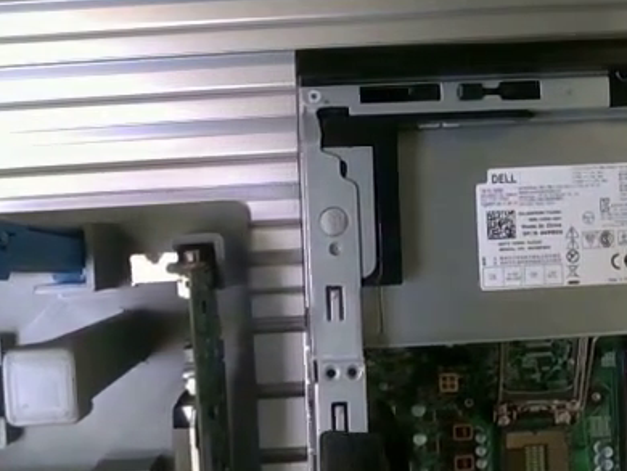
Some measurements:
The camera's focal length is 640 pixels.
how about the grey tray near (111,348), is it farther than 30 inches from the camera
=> No.
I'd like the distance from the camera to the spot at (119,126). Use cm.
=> About 37.7 centimetres.
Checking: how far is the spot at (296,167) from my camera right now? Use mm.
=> About 378 millimetres.
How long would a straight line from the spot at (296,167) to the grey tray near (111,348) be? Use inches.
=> About 5.9 inches.
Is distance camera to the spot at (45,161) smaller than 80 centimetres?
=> Yes.
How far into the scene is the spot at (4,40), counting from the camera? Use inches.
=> About 14.8 inches.
